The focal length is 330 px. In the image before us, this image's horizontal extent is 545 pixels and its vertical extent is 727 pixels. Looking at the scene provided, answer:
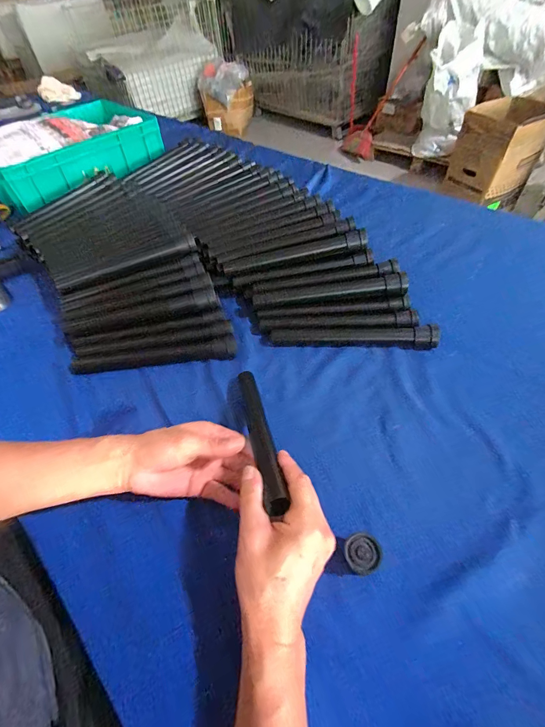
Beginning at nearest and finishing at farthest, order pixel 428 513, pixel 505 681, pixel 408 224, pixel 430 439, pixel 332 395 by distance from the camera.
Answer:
pixel 505 681, pixel 428 513, pixel 430 439, pixel 332 395, pixel 408 224

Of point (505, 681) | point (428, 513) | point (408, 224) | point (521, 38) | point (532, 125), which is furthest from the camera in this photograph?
point (521, 38)

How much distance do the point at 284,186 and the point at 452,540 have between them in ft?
2.186

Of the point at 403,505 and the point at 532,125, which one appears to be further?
the point at 532,125

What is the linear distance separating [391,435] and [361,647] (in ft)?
0.699

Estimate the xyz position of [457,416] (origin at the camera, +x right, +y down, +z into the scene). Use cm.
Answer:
(23.8, 6.9, 42.6)

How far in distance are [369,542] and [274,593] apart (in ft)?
0.371

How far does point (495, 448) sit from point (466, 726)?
0.258 m

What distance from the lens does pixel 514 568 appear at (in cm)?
31.5

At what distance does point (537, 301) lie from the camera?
20.90 inches

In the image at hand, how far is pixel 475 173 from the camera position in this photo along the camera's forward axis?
1686mm

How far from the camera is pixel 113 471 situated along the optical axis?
13.49 inches

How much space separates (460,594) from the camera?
30.9 centimetres

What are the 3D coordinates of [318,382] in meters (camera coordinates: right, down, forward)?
(0.066, 0.027, 0.475)

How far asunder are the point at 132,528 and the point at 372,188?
85.3 cm

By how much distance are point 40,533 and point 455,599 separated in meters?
0.443

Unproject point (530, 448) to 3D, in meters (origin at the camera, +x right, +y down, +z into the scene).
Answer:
(0.312, 0.104, 0.402)

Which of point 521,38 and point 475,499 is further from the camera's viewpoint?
point 521,38

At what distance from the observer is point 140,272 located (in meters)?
0.578

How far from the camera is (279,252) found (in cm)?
57.1

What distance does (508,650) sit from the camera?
27.8cm

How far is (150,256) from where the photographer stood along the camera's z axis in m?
0.580

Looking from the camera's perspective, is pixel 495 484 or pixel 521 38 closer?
pixel 495 484
